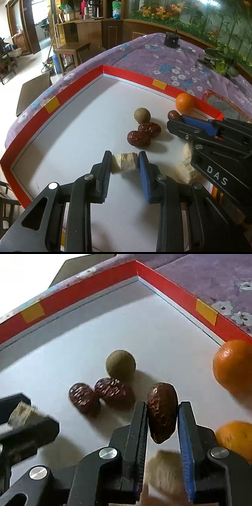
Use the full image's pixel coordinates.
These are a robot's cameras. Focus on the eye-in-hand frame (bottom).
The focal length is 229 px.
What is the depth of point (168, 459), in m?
0.116
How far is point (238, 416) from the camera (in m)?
0.142
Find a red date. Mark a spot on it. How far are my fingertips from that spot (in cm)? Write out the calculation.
Where the fingertips would meet: at (160, 414), depth ≈ 12.9 cm
Red date: at (162, 411), depth ≈ 11.3 cm
Forward = object depth - fingertip depth = 11.3 - 12.9 = -1.6 cm
Right of the fingertips ≈ 0.1 cm
Down from the fingertips ≈ -0.6 cm
Total distance = √(forward² + right² + down²) = √((-1.6)² + 0.1² + (-0.6)²) = 1.7 cm
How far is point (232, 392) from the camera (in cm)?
15.5
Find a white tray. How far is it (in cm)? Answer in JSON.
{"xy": [52, 325], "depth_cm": 23.3}
